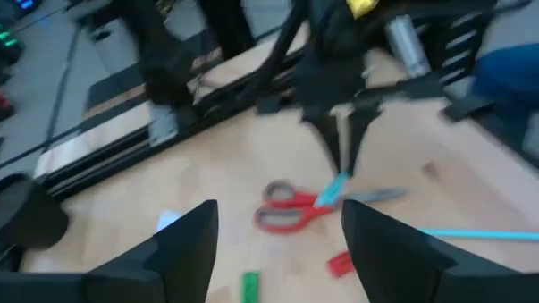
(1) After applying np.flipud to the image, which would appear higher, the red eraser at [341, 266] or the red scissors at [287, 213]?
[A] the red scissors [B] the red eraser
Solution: B
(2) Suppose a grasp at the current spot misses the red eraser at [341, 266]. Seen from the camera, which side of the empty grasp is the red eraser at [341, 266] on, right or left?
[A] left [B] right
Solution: B
